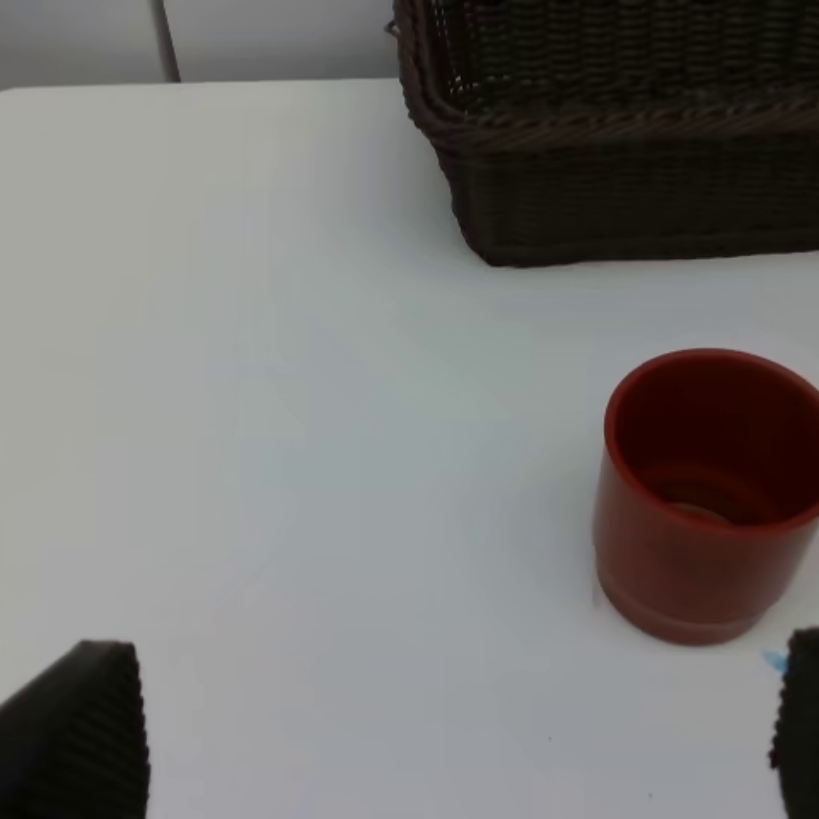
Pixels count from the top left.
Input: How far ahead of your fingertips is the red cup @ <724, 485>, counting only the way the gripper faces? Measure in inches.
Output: 11 inches.
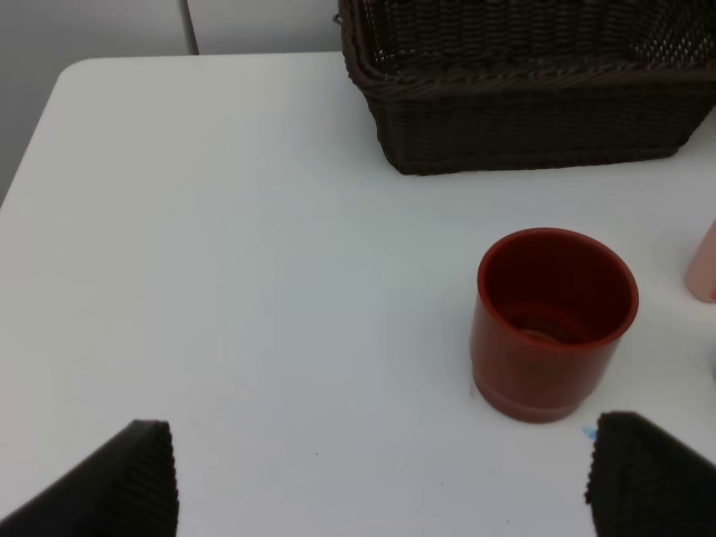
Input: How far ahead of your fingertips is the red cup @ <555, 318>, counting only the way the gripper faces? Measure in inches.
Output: 11 inches.
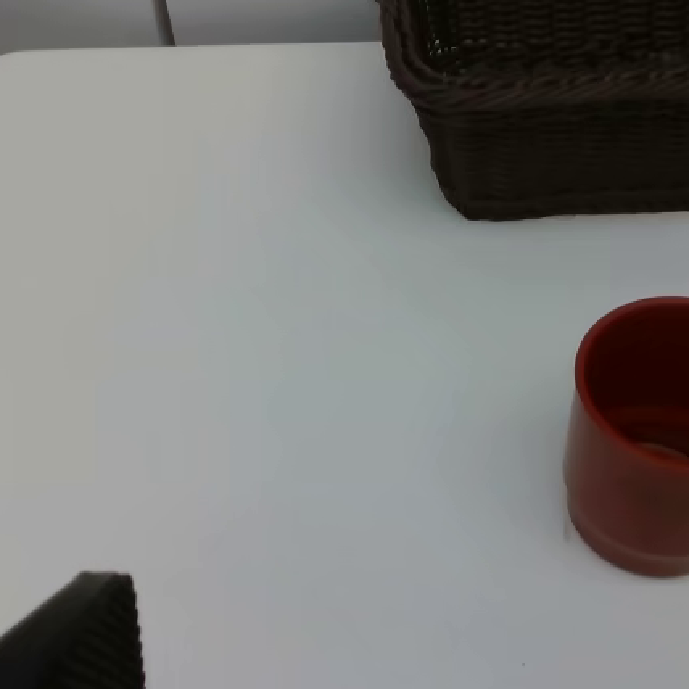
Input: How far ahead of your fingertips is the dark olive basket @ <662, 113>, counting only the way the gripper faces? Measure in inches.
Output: 16 inches.
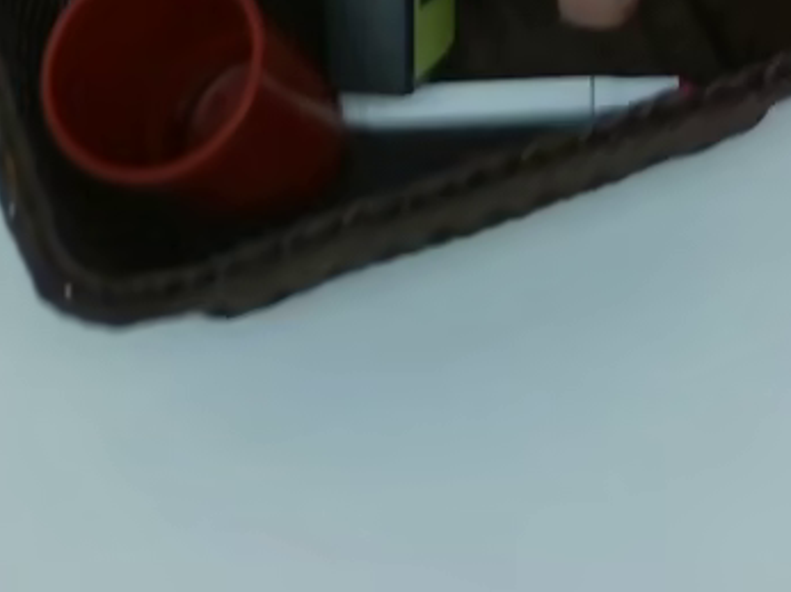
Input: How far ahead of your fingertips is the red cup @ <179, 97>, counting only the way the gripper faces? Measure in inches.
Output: 16 inches.
